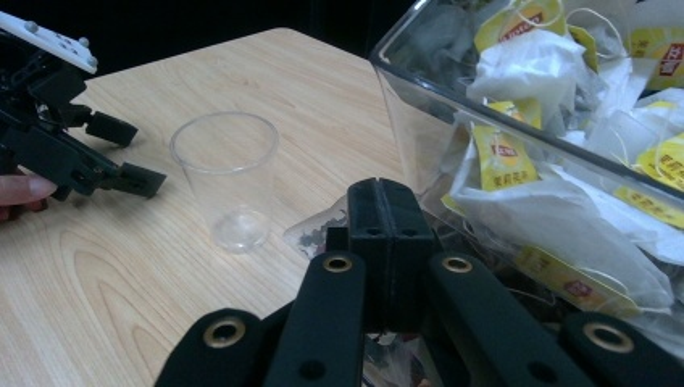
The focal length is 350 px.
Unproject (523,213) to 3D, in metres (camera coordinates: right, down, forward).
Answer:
(0.049, 0.006, 0.094)

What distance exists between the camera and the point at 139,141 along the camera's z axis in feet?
1.23

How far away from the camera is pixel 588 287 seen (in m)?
0.10

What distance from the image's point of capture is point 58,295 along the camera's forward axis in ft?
0.80

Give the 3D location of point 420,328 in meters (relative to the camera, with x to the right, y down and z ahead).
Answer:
(0.018, 0.032, 0.082)

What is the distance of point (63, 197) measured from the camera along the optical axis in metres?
0.27

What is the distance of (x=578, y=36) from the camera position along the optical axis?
139 millimetres

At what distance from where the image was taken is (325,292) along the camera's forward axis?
0.211 feet

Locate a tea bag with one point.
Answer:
[318,231]

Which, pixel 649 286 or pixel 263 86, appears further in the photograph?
pixel 263 86

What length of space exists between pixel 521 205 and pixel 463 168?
0.02 metres

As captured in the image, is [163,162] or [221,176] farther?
[163,162]

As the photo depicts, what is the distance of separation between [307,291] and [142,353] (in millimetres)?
212

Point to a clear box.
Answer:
(420, 113)

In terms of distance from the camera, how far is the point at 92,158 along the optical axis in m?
0.26

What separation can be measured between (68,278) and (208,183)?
0.456 ft

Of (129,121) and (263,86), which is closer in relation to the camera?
(129,121)

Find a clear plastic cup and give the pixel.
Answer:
(226, 181)

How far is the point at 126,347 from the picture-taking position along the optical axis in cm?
22.2

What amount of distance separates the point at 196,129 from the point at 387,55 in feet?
0.67
